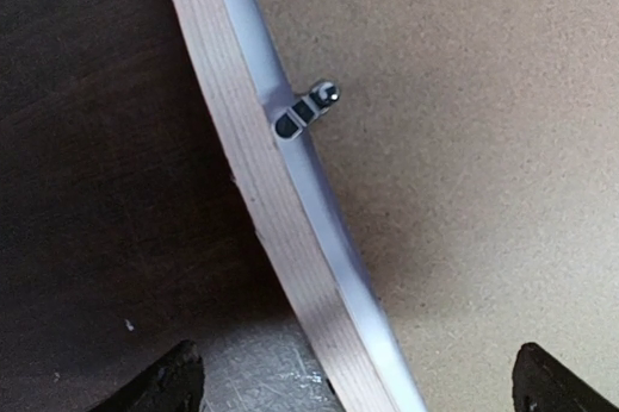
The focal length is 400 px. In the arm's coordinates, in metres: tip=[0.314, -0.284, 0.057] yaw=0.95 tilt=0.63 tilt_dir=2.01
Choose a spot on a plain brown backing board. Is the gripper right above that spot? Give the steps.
Plain brown backing board: at (515, 24)
Where the gripper would land: (328, 337)
Error right in the picture ≈ 0.075 m
Error up in the picture ≈ 0.117 m
Picture right, in the arm's axes = (cos(yaw), sin(yaw)) = (cos(0.95), sin(0.95)) = (0.582, 0.813)
Picture up, in the arm's axes = (-sin(yaw), cos(yaw)) = (-0.813, 0.582)
Move = error right × picture right + error up × picture up = 0.075 × (0.582, 0.813) + 0.117 × (-0.813, 0.582) = (-0.051, 0.129) m
Target = tip + move = (0.314, -0.284) + (-0.051, 0.129) = (0.263, -0.155) m
Length of the move = √((-0.051)² + 0.129²) = 0.139 m
Lined up (within 0.02 m)? 0.139 ≥ 0.02, so no
